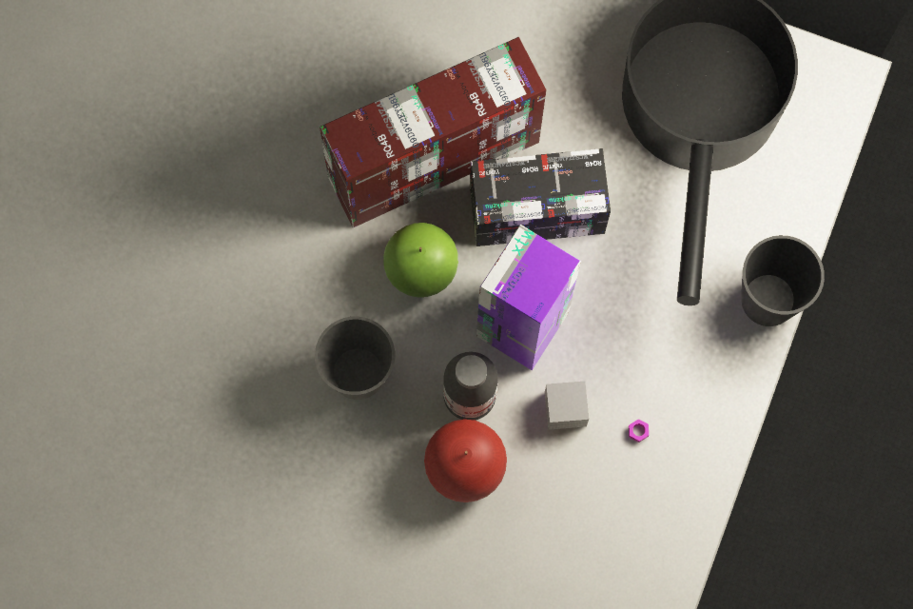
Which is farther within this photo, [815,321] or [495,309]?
[815,321]

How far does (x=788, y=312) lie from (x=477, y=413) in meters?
0.318

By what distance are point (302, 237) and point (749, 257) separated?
45.3 cm

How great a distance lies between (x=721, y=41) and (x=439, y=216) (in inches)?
13.69

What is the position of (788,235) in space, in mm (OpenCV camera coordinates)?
(338, -70, 2234)

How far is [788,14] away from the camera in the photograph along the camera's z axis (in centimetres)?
265.3

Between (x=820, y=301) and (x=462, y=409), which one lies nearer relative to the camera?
(x=462, y=409)

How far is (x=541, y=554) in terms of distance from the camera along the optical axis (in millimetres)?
2153

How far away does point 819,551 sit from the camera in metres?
2.853

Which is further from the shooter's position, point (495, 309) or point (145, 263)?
point (145, 263)

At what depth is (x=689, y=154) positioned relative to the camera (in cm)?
219.9

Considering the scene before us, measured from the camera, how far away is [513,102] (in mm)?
2096

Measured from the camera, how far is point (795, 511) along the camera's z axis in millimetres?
2865

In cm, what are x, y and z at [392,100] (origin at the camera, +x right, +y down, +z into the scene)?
(-6.1, -19.5, 209.5)

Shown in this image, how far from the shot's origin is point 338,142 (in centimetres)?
208.5

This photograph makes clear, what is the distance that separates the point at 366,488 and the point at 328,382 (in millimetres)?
126

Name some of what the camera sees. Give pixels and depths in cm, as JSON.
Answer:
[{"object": "cup", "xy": [780, 280], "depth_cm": 221.8}]

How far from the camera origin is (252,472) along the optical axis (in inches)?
85.47
